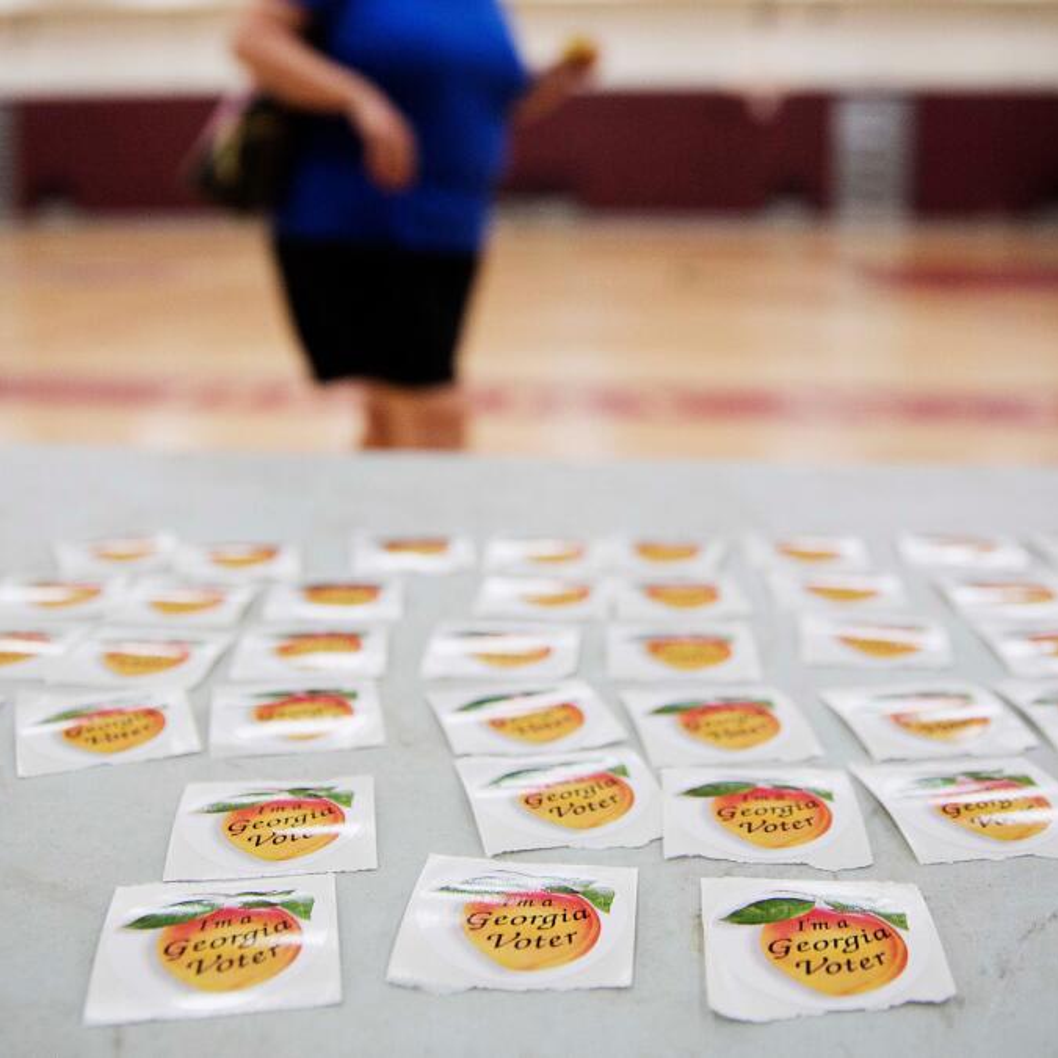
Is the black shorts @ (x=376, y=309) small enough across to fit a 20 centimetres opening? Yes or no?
No.
